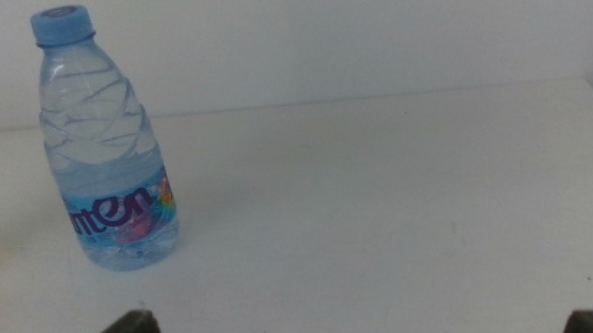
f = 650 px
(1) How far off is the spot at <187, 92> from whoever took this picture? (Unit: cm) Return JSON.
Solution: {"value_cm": 63.9}
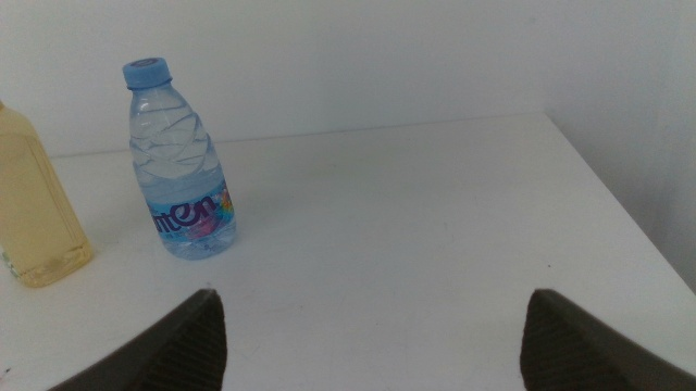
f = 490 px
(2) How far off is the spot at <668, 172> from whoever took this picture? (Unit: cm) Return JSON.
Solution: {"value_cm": 62.0}
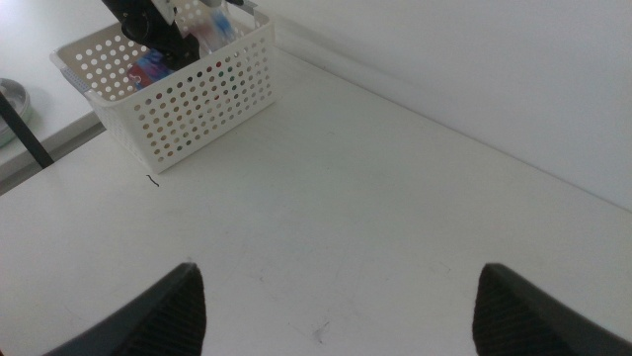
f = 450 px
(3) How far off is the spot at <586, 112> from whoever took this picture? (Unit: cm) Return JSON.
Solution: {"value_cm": 52.3}
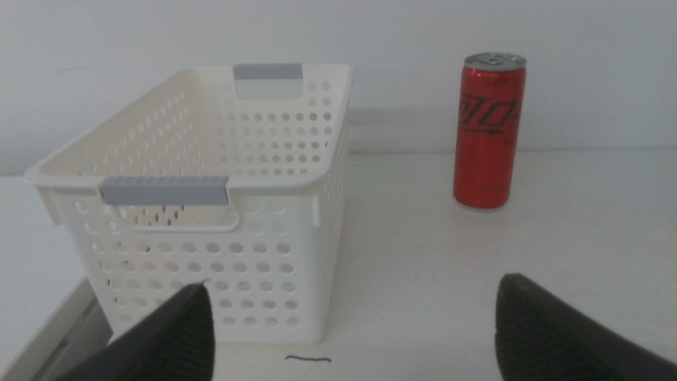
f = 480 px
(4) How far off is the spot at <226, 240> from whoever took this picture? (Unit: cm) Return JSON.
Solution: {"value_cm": 28.0}
